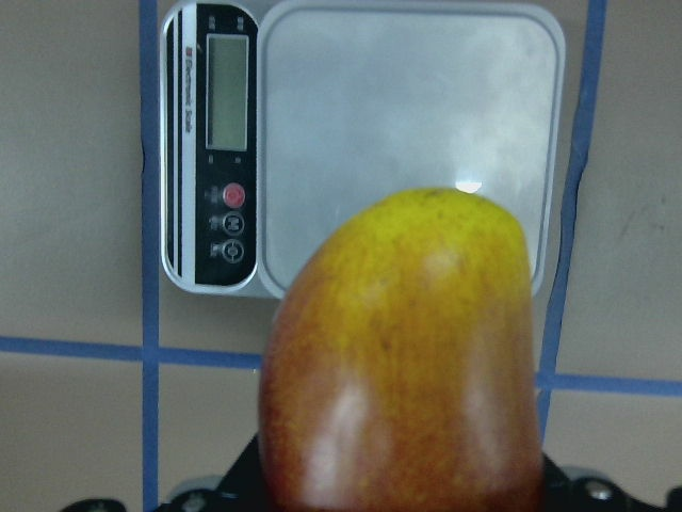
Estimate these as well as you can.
depth of the spot at pixel <92, 275>
In cm, please.
27.9
Estimate depth: the mango at pixel <405, 352>. In cm, please.
10.9
does the camera sit more than 14 centimetres from the spot at pixel <231, 457>
Yes or no?
Yes.
Estimate how far from the lens the spot at pixel <351, 243> is. In cm, please.
12.5
Distance of the spot at pixel <343, 112> from camera < 10 centimetres? Yes or no?
No.
Estimate how far from the lens the spot at pixel <25, 161> is. In cm, please.
27.2
